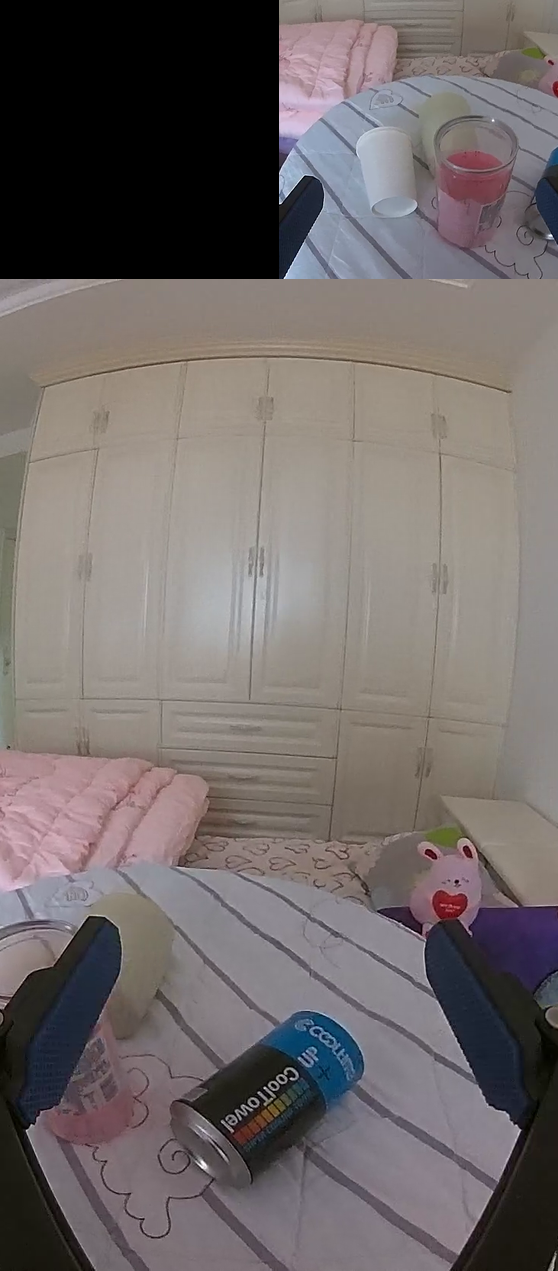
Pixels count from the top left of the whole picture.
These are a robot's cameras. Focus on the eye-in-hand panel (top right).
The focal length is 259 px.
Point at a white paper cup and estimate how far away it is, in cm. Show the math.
Pixel: (388, 171)
Edge pixels: (362, 177), (414, 167)
Size in the image = √((414 - 362)² + (177 - 167)²) = 53 px
Physical size ≈ 6.0 cm
Depth = focal length × physical size / size in the image = 259 × 6.0 / 53 = 29.3 cm
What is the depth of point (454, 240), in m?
0.244
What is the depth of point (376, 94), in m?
0.498
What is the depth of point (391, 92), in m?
0.505
